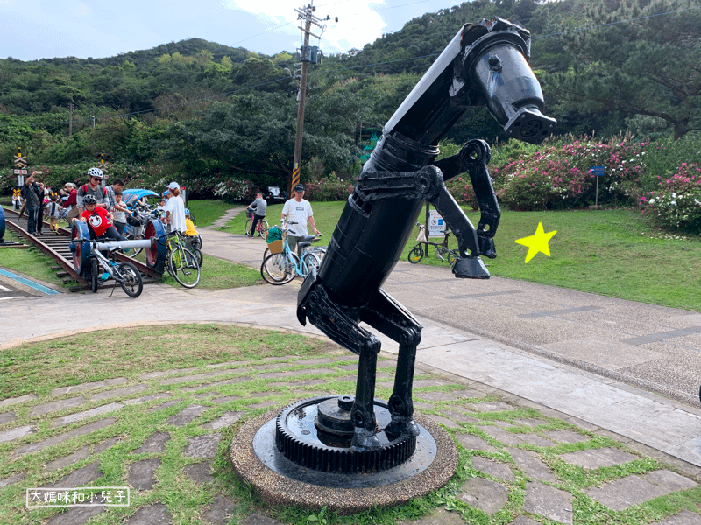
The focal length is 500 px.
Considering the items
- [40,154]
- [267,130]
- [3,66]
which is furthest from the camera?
[3,66]

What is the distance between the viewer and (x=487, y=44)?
2.05m

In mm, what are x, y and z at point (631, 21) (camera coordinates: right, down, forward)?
(11864, -10199, 21125)

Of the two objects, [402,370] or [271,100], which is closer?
[402,370]

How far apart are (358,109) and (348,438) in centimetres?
3378

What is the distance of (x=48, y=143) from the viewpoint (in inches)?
2020

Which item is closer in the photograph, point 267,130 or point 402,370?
point 402,370

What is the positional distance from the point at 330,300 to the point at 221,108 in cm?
3509

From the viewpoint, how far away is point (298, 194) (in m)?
9.44

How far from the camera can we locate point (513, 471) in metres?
2.83

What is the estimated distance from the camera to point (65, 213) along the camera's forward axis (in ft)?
57.0

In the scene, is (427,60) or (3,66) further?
(3,66)

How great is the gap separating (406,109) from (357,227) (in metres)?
0.63

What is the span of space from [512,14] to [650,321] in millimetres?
62870

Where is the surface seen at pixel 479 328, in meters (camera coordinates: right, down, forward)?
(1.78, 0.91, 6.89)

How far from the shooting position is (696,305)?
855cm

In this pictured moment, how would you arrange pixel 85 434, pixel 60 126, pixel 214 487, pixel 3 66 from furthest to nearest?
pixel 3 66
pixel 60 126
pixel 85 434
pixel 214 487

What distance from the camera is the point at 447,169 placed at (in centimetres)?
256

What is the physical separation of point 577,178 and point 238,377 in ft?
58.1

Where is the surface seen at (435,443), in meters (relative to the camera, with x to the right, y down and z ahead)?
(0.50, 1.07, 2.95)

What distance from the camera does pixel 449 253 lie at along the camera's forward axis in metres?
13.7

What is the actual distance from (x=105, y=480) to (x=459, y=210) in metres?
2.27

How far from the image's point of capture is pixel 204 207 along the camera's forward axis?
32281 mm
